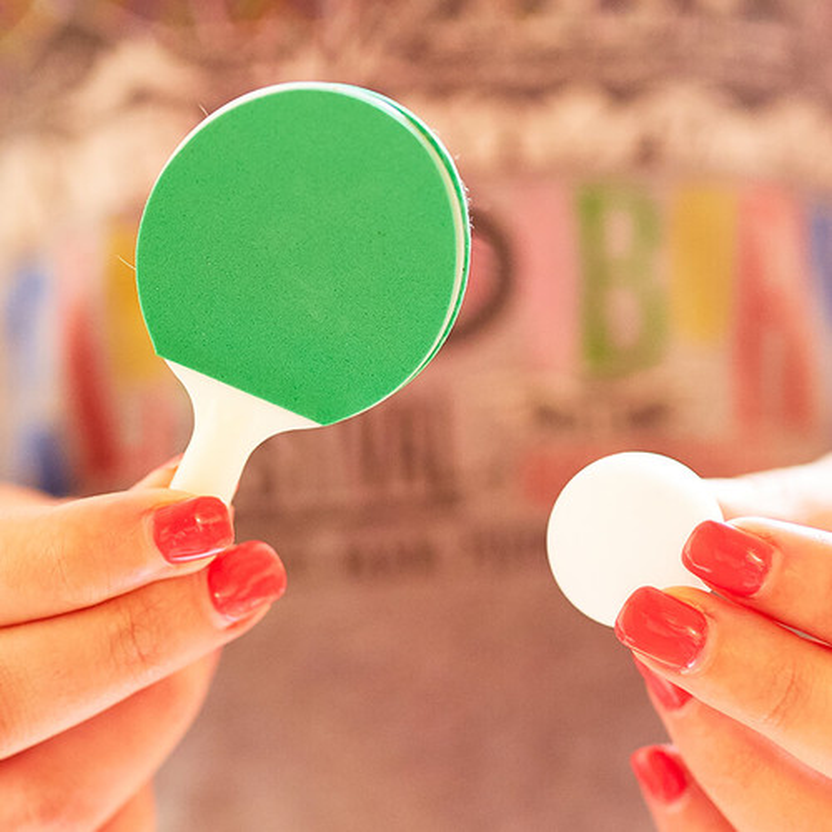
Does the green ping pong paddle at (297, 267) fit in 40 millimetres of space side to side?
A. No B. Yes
A. No
